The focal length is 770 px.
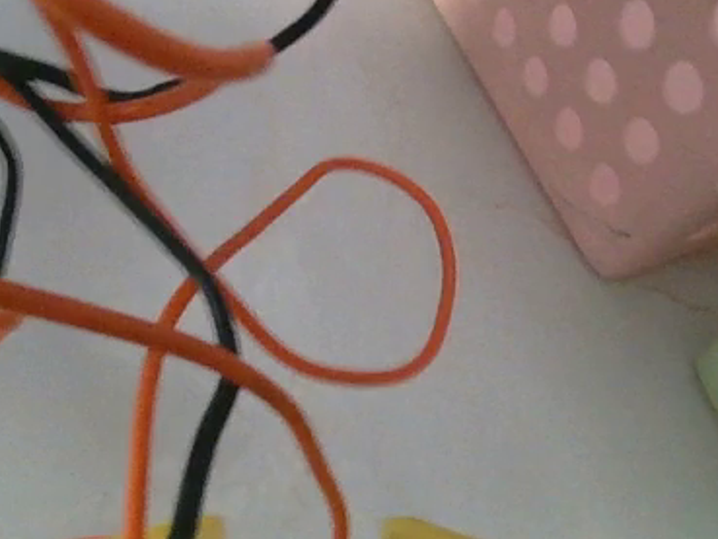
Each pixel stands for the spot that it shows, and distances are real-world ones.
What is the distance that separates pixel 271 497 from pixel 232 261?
50 millimetres

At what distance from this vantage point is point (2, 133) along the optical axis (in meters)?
0.164

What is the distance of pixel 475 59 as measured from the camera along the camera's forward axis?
191mm

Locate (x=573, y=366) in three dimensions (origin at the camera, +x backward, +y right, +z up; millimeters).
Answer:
(-166, 45, -21)

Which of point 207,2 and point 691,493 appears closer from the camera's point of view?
point 691,493

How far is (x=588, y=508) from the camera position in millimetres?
152

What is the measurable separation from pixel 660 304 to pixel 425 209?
57 mm

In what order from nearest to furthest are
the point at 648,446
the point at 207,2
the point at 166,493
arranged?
the point at 166,493 → the point at 648,446 → the point at 207,2

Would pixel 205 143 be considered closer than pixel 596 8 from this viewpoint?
No

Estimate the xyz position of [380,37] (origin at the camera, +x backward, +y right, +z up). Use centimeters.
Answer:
(-19.7, 0.5, 5.9)

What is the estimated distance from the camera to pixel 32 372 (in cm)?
14.3

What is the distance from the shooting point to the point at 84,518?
5.25 inches

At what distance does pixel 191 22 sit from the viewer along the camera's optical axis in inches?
7.44

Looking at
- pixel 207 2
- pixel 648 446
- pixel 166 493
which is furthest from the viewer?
pixel 207 2

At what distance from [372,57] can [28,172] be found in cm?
8.8

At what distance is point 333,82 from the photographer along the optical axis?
18.8 centimetres

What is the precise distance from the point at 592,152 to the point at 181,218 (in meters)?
0.087

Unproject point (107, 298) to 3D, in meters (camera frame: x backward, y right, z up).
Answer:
(-0.153, -0.051, -0.006)

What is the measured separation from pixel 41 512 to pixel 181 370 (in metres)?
0.036

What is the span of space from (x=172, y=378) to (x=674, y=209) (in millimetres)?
100

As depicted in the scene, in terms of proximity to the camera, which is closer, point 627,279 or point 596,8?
point 596,8

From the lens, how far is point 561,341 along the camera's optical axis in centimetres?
16.8

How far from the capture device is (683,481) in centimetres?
15.9
